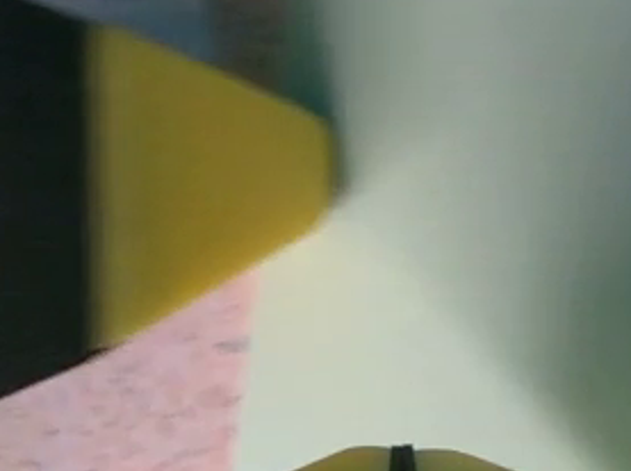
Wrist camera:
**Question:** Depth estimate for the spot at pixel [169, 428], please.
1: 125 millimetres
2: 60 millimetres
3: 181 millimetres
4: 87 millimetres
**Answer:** 3: 181 millimetres

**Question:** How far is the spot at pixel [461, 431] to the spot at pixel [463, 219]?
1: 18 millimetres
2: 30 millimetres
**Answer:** 2: 30 millimetres

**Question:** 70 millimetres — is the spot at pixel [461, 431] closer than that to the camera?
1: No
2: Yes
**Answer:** 1: No

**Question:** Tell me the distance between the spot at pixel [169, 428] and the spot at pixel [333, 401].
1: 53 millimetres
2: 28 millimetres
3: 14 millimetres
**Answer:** 1: 53 millimetres

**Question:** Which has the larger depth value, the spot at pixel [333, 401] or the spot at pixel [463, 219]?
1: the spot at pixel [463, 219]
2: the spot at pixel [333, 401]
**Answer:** 2: the spot at pixel [333, 401]

